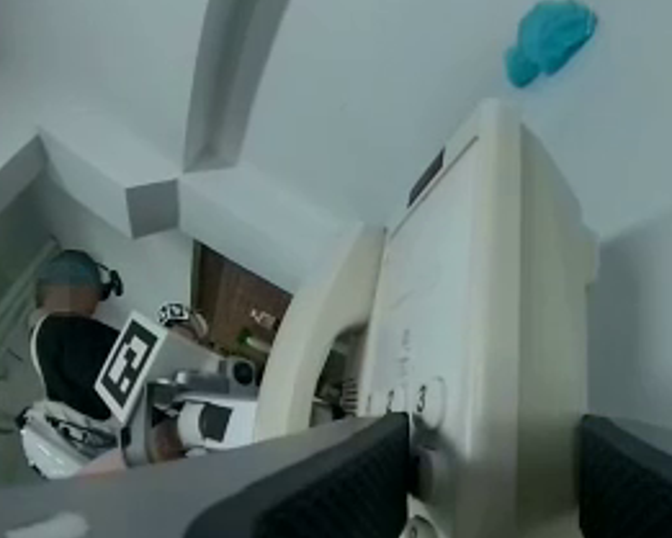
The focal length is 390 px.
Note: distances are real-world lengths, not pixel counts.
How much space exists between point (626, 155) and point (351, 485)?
0.278 metres

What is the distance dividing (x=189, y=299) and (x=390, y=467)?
3031mm

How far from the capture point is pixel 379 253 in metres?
0.159

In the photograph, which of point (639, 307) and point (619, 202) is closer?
point (639, 307)

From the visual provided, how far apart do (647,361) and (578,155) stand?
0.721 ft

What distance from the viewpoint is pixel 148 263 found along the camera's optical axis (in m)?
2.834

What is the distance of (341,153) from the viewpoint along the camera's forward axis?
1.325 m

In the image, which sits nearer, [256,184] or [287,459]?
[287,459]

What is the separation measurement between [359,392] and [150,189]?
5.515 feet

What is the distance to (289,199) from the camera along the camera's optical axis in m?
1.667

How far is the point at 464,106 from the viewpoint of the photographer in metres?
0.940

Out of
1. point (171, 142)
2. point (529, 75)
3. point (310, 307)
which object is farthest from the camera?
point (171, 142)

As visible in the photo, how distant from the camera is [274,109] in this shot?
1.336 meters

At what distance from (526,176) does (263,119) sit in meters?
1.429

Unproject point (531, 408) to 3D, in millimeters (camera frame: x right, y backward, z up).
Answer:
(45, -85, -36)

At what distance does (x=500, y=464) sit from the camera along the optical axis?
80mm

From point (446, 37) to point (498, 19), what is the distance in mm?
140

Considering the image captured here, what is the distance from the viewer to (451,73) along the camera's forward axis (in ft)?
2.949

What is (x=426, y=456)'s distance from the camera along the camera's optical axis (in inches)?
3.87

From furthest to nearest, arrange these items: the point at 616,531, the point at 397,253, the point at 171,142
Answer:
the point at 171,142 → the point at 397,253 → the point at 616,531

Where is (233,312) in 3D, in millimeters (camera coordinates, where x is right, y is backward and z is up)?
(-766, -3077, -322)

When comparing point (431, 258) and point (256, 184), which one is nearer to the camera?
point (431, 258)

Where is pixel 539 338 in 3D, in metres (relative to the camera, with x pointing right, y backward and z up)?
(0.050, -0.089, -0.019)
